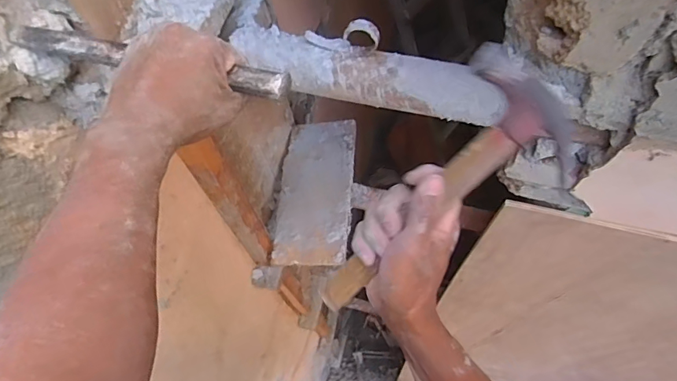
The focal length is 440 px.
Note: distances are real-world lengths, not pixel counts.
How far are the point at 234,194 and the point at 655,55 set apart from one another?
64.2 centimetres

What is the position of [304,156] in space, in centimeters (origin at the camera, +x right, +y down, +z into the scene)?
(-8.5, -8.6, 115.2)

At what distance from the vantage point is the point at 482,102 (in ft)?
1.831

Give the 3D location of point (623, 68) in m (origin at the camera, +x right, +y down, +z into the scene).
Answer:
(0.306, -0.132, 0.456)

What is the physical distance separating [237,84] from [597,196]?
0.560 m

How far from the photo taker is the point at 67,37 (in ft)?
1.388

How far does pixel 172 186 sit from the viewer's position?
2.209 ft

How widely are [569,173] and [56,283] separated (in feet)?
1.991

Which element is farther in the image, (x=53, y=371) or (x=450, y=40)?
(x=450, y=40)

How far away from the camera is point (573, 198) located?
0.667 m

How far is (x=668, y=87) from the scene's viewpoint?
44.0 centimetres

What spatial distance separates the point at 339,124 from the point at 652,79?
30.03 inches

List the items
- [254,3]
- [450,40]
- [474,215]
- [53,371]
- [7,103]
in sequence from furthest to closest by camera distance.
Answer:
[450,40] → [474,215] → [254,3] → [7,103] → [53,371]

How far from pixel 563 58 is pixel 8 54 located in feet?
1.786

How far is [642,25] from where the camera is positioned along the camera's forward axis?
0.402 metres

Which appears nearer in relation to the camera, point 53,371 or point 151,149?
point 53,371

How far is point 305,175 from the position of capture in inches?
42.98

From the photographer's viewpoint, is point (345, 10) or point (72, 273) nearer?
point (72, 273)

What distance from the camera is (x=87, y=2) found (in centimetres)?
47.7

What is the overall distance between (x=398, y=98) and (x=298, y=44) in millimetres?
154

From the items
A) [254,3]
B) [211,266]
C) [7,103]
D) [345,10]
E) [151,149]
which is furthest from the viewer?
[345,10]

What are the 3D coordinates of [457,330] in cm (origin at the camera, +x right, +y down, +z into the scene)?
(38.4, 45.3, 140.4)

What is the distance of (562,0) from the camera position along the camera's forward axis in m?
0.418
